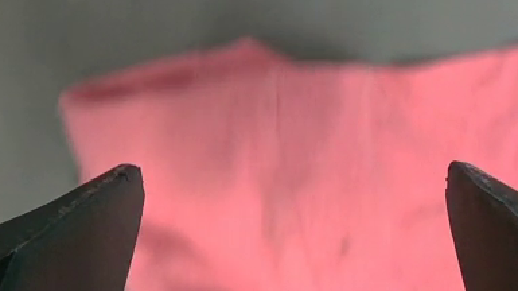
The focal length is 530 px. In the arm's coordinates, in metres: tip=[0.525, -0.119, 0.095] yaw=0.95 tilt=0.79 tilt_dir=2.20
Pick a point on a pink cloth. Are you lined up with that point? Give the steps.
Pink cloth: pixel (296, 282)
Spot straight below the gripper: (246, 137)
Error right in the picture ≈ 0.020 m
Error up in the picture ≈ -0.062 m
Picture right, in the arm's axes = (cos(yaw), sin(yaw)) = (cos(0.95), sin(0.95)) = (0.582, 0.813)
Picture up, in the arm's axes = (-sin(yaw), cos(yaw)) = (-0.813, 0.582)
Move = error right × picture right + error up × picture up = 0.020 × (0.582, 0.813) + (-0.062) × (-0.813, 0.582) = (0.062, -0.020) m
New position = tip + move = (0.525, -0.119) + (0.062, -0.020) = (0.587, -0.139) m
Distance to move = √(0.062² + (-0.020)²) = 0.065 m
Lined up (within 0.02 m)? 0.065 ≥ 0.02, so no
